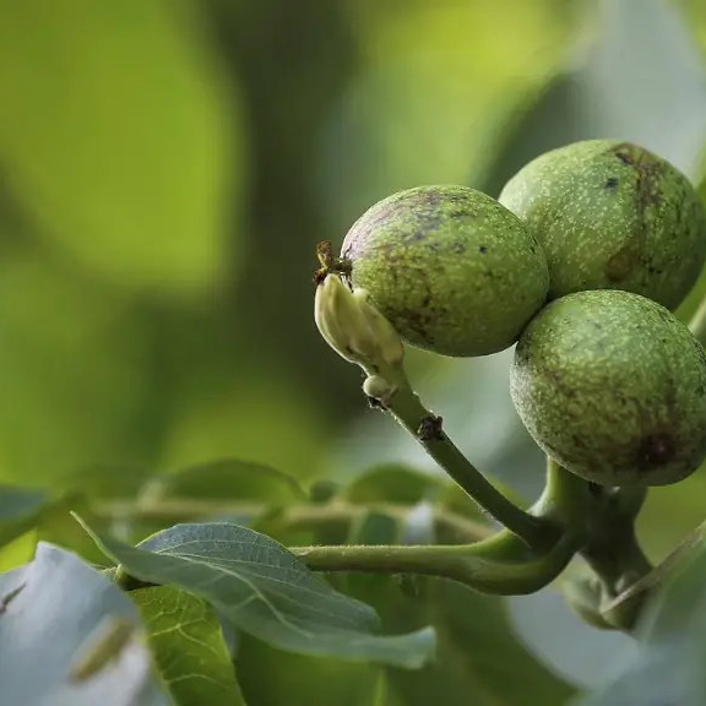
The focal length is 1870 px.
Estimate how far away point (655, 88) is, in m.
0.56
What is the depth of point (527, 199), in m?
0.41
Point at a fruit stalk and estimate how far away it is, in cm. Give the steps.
Pixel: (452, 563)
Edges: (289, 548), (566, 565)
Apparent span = sqrt((566 - 289)**2 + (565 - 548)**2) = 278 px
Physical span ~ 5.7 cm
Distance = focal length * physical span / apparent span = 1870 * 5.7 / 278 = 38.3 cm
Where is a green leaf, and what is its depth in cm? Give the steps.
Pixel: (265, 593)
Edges: (88, 531), (425, 658)
Apparent span = sqrt((425 - 88)**2 + (658 - 531)**2) = 360 px
Physical span ~ 6.6 cm
Distance = focal length * physical span / apparent span = 1870 * 6.6 / 360 = 34.3 cm
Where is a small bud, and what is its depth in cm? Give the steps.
Pixel: (343, 322)
Edges: (322, 282), (369, 367)
Apparent span = sqrt((369 - 322)**2 + (367 - 282)**2) = 97 px
Physical span ~ 1.8 cm
Distance = focal length * physical span / apparent span = 1870 * 1.8 / 97 = 34.7 cm
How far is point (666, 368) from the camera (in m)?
0.37
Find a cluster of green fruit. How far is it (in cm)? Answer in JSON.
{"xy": [560, 302], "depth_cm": 38.0}
